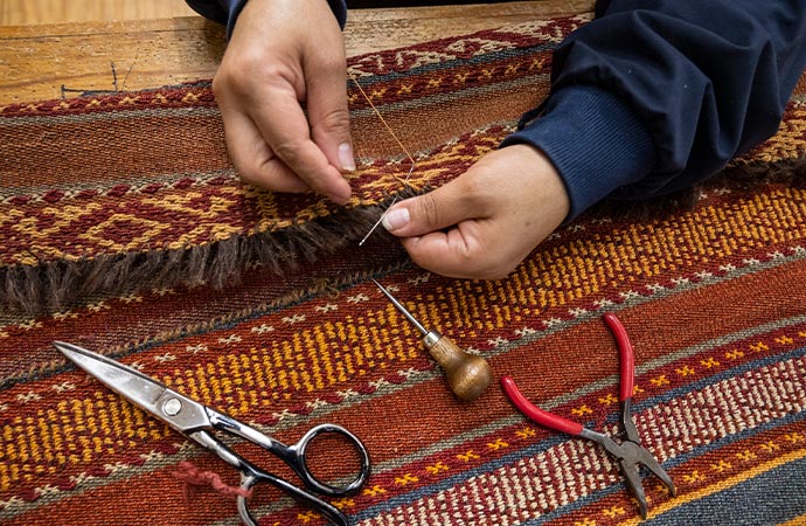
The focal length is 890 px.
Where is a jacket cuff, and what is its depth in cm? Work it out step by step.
Position in the image: (590, 144)
Endpoints: (527, 113), (645, 175)
Size in pixels = sqrt((645 - 527)^2 + (175 - 113)^2) = 133 px
True size: about 8.6 cm
Distance = focal length * true size / size in pixels = 890 * 8.6 / 133 = 57.5 cm
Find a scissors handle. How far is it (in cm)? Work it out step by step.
Position in the image: (300, 452)
Endpoints: (209, 416), (368, 477)
Size in pixels = sqrt((368 - 209)^2 + (477 - 416)^2) = 170 px
True size: about 10.6 cm
Distance = focal length * true size / size in pixels = 890 * 10.6 / 170 = 55.5 cm
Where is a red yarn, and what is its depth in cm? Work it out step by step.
Position in the image: (206, 480)
Endpoints: (174, 471), (251, 495)
Size in pixels = sqrt((251 - 174)^2 + (495 - 471)^2) = 81 px
True size: about 5.0 cm
Distance = focal length * true size / size in pixels = 890 * 5.0 / 81 = 54.9 cm
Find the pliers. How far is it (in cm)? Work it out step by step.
Position in the image: (616, 449)
Endpoints: (508, 376), (672, 493)
Size in pixels = sqrt((672 - 508)^2 + (493 - 376)^2) = 201 px
True size: about 13.3 cm
Distance = focal length * true size / size in pixels = 890 * 13.3 / 201 = 58.9 cm
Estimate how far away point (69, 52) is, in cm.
63.7
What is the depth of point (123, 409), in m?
0.57
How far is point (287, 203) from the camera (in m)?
0.59
